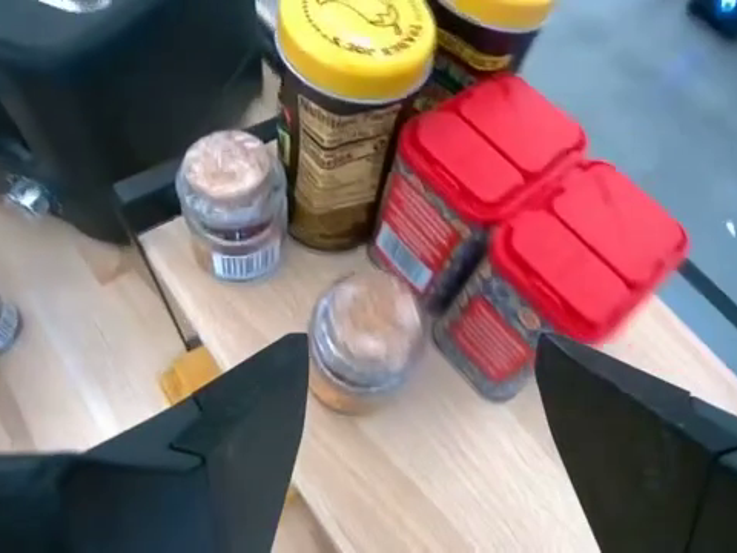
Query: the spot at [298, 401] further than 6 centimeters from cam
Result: Yes.
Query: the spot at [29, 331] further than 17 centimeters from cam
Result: Yes.
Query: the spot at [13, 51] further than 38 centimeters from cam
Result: No.
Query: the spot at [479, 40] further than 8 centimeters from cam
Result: Yes.
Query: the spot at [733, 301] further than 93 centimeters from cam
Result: Yes.
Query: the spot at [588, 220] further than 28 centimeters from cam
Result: No.
